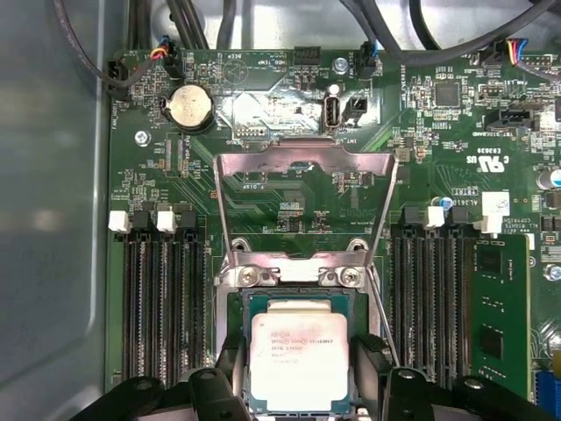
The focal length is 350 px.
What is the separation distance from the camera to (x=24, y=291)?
115mm

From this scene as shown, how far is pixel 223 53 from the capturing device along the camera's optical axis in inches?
6.61

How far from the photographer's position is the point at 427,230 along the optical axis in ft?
0.511

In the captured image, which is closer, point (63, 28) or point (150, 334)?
point (63, 28)

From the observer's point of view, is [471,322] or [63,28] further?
[471,322]

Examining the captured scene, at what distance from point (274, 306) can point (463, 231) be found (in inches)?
3.61

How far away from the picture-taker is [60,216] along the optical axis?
0.440ft

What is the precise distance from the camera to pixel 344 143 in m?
0.166

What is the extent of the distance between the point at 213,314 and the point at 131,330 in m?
0.039

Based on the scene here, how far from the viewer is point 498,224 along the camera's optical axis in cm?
14.3

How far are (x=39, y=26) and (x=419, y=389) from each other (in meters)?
0.172

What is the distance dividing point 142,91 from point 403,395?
0.541ft

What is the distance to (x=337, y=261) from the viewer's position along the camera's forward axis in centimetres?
15.9

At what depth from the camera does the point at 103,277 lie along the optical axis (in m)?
0.161

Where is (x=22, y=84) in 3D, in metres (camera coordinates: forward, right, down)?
(0.113, -0.084, -0.043)

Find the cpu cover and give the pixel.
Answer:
(303, 160)

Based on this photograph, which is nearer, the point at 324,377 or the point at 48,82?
the point at 48,82

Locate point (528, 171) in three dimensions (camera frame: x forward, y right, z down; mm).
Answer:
(165, 120, -21)
